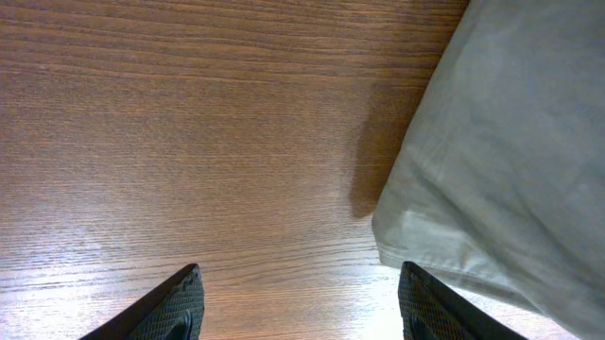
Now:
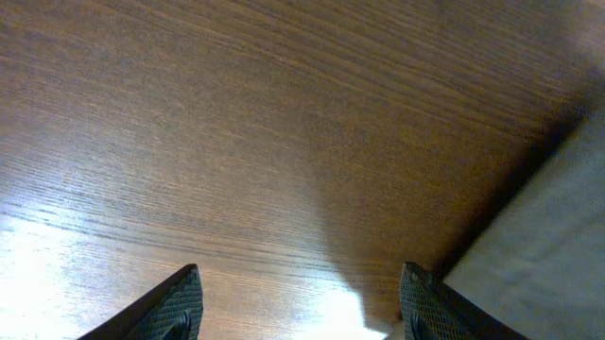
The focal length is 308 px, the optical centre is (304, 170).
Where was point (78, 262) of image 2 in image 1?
out of view
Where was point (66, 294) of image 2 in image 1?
out of view
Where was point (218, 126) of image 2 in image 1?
[17, 153]
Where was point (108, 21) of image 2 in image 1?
out of view
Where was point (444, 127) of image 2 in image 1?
[261, 88]
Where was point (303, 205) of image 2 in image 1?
[147, 210]
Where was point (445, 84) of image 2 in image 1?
[240, 43]
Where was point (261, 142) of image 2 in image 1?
[70, 157]
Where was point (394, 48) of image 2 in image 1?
[164, 21]
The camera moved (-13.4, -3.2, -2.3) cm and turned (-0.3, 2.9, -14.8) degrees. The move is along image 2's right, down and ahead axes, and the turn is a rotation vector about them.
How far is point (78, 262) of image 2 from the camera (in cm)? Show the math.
Match in image 1: out of view, so can't triangulate
Depth by eye: about 24.7 cm
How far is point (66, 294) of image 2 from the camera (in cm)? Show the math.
Match in image 1: out of view, so can't triangulate
Depth by eye: about 25.7 cm
